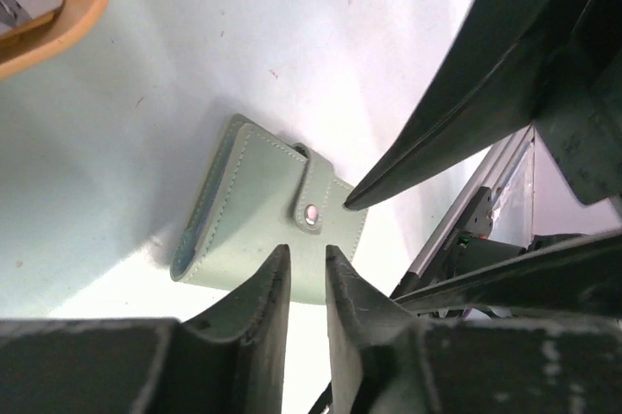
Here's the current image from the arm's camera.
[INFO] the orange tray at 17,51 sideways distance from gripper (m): left: 0.07
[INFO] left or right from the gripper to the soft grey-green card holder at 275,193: left
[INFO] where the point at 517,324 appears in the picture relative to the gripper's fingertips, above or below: below
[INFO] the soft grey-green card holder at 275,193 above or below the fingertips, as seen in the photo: above
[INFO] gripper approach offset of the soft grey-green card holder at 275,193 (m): 0.03
